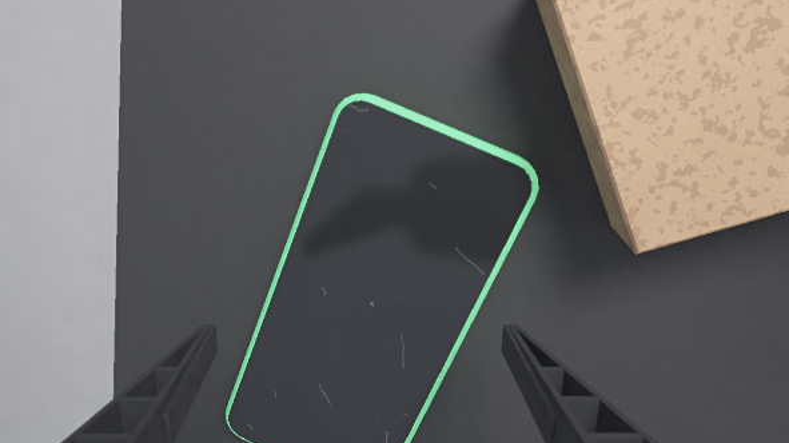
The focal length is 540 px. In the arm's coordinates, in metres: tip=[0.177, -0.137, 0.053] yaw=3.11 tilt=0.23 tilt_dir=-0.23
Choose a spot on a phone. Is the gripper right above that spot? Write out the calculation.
Phone: at (375, 290)
Where the gripper would land: (382, 292)
Error right in the image ≈ -0.002 m
Error up in the image ≈ 0.001 m
Image right, in the arm's axes = (cos(yaw), sin(yaw)) = (cos(3.11), sin(3.11)) = (-1.000, 0.032)
Image up, in the arm's axes = (-sin(yaw), cos(yaw)) = (-0.032, -1.000)
Move = error right × image right + error up × image up = -0.002 × (-1.000, 0.032) + 0.001 × (-0.032, -1.000) = (0.002, -0.001) m
New position = tip + move = (0.177, -0.137) + (0.002, -0.001) = (0.179, -0.138) m
Length of the move = √(0.002² + (-0.001)²) = 0.002 m
Lined up (within 0.02 m)? 0.002 < 0.02, so yes
